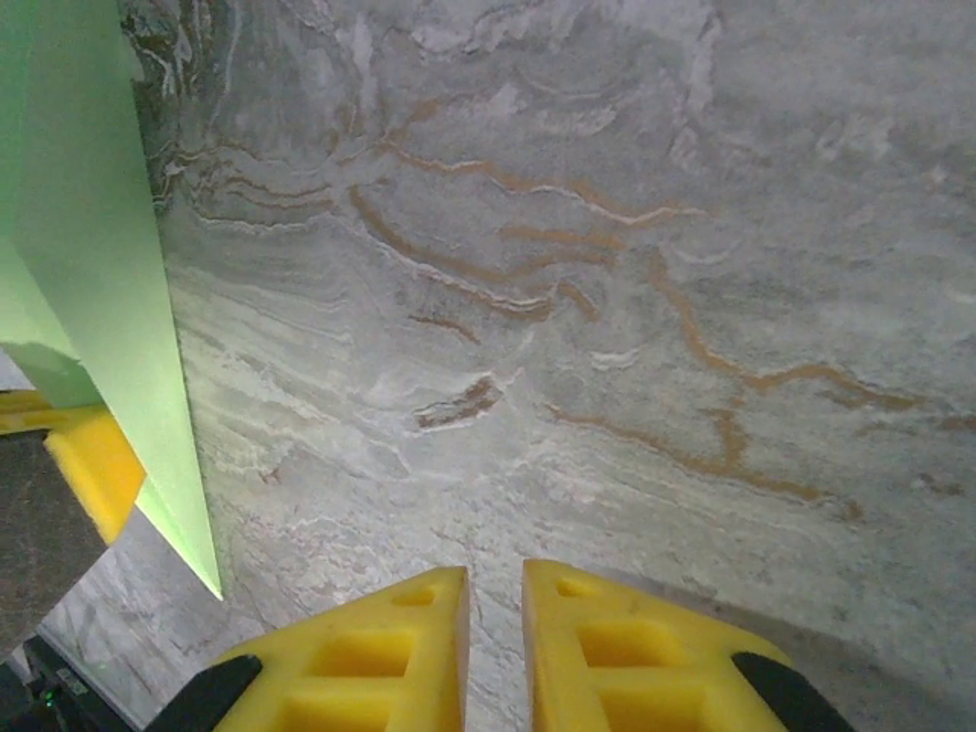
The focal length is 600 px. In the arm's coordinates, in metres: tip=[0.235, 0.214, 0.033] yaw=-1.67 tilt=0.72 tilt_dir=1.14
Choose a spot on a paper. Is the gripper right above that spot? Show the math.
Paper: at (86, 313)
Where the gripper would land: (566, 541)
Offset right in the picture ~ -0.131 m
Offset up in the picture ~ 0.036 m
Picture right, in the arm's axes = (cos(yaw), sin(yaw)) = (cos(-1.67), sin(-1.67)) = (-0.099, -0.995)
Picture up, in the arm's axes = (-sin(yaw), cos(yaw)) = (0.995, -0.099)
Move = offset right * picture right + offset up * picture up = -0.131 * (-0.099, -0.995) + 0.036 * (0.995, -0.099) = (0.049, 0.127) m
Target = tip + move = (0.235, 0.214) + (0.049, 0.127) = (0.284, 0.341) m
Distance to move = sqrt(0.049**2 + 0.127**2) = 0.136 m
Lined up (within 0.02 m)? 0.136 >= 0.02, so no
